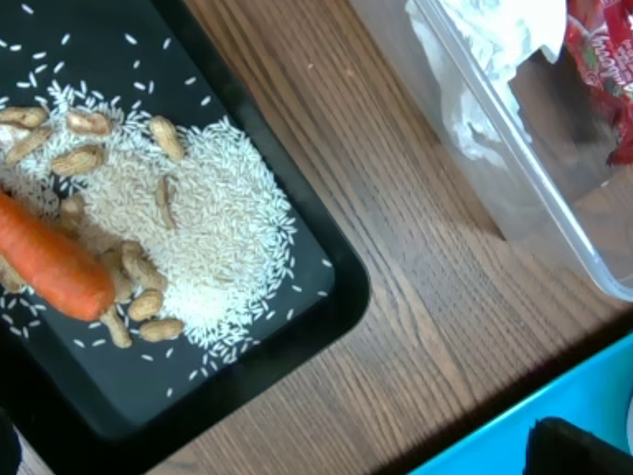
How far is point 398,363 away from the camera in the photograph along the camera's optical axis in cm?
31.9

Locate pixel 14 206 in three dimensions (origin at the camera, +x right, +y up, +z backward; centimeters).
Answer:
(-15.2, 1.5, -25.8)

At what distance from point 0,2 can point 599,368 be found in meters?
0.394

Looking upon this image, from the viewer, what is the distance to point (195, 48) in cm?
27.3

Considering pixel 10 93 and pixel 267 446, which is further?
pixel 267 446

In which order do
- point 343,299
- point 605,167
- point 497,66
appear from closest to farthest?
point 497,66 → point 343,299 → point 605,167

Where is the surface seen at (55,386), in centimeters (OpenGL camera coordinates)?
(-14.8, -8.4, -28.9)

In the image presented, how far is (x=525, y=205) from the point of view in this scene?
29.1cm

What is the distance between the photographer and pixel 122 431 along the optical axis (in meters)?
0.298

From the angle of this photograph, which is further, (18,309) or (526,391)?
(526,391)

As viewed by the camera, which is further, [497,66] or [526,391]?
[526,391]

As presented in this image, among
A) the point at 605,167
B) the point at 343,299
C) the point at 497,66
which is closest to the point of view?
the point at 497,66

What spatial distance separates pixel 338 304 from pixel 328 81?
0.401 ft

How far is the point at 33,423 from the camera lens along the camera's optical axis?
263 mm

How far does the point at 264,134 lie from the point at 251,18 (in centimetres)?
6.3

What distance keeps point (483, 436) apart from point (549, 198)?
174 mm

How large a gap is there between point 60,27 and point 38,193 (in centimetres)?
8.7

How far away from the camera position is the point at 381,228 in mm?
309

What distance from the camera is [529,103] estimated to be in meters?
0.313

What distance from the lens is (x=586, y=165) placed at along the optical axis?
32.2 cm

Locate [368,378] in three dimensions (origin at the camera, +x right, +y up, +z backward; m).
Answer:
(0.030, -0.083, -0.318)

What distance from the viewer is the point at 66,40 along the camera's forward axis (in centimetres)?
27.0

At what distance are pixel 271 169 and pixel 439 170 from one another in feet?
0.313
